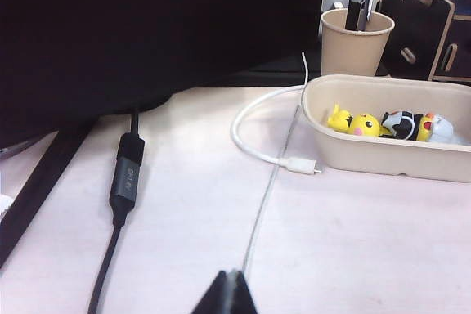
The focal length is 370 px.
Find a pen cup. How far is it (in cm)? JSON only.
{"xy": [349, 51], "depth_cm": 37.5}
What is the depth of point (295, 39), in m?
0.405
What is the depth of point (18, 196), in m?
0.282
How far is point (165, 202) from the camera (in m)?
0.293
